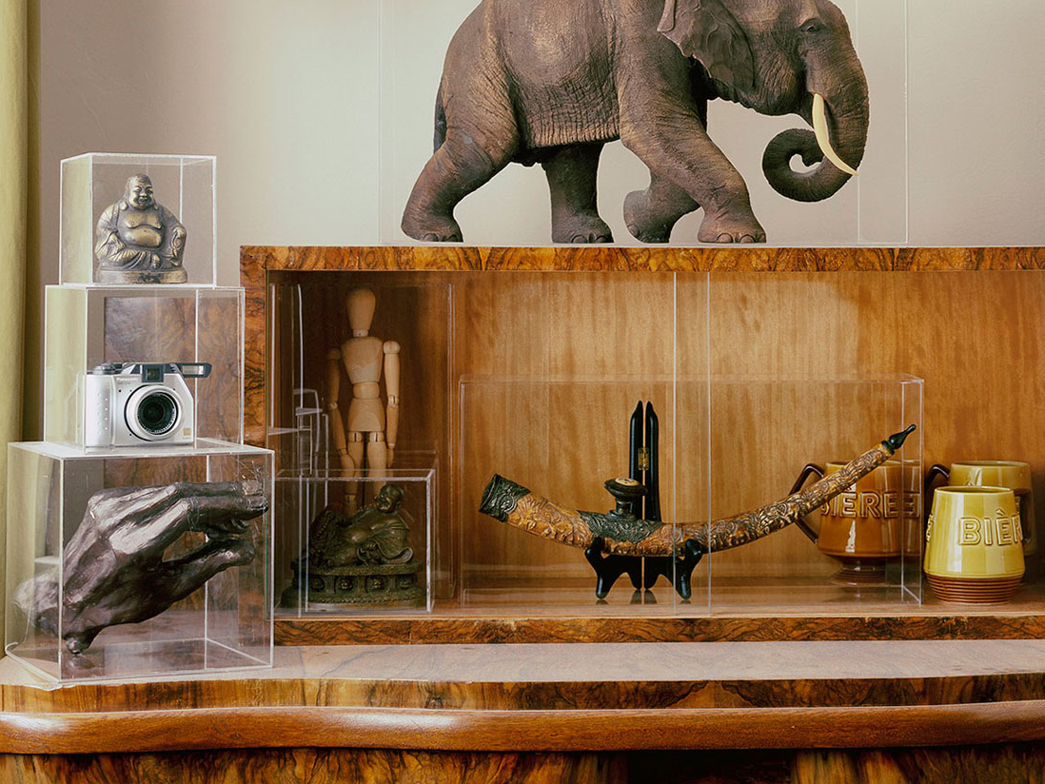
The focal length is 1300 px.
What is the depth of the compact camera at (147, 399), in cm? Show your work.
Opposite edges: (86, 375), (208, 375)
Physical span ≈ 10.5 cm
Apparent span = 208 - 86 = 122 px
Depth = focal length * physical span / apparent span = 1300 * 10.5 / 122 = 111.9 cm
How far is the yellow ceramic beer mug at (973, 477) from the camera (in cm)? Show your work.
Opposite edges: (925, 504), (1033, 504)
Physical span ≈ 11.4 cm
Apparent span = 1033 - 925 = 108 px
Depth = focal length * physical span / apparent span = 1300 * 11.4 / 108 = 137.2 cm
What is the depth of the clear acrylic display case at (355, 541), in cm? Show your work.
Opposite edges: (278, 541), (432, 541)
Physical span ≈ 15.1 cm
Apparent span = 432 - 278 = 154 px
Depth = focal length * physical span / apparent span = 1300 * 15.1 / 154 = 127.5 cm
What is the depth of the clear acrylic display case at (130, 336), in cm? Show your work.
Opposite edges: (43, 361), (243, 361)
Physical span ≈ 18.0 cm
Apparent span = 243 - 43 = 200 px
Depth = focal length * physical span / apparent span = 1300 * 18.0 / 200 = 117.0 cm
